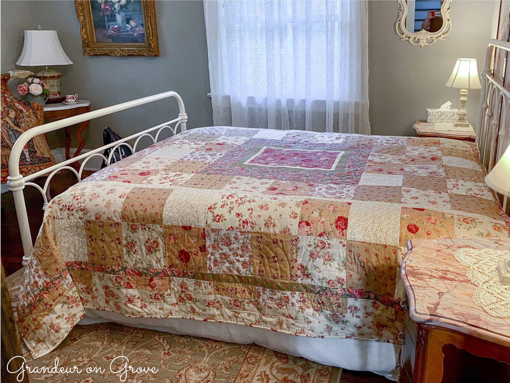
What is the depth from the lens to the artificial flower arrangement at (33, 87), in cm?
391.8
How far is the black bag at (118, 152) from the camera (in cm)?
381.8
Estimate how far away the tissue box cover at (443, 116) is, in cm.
347.5
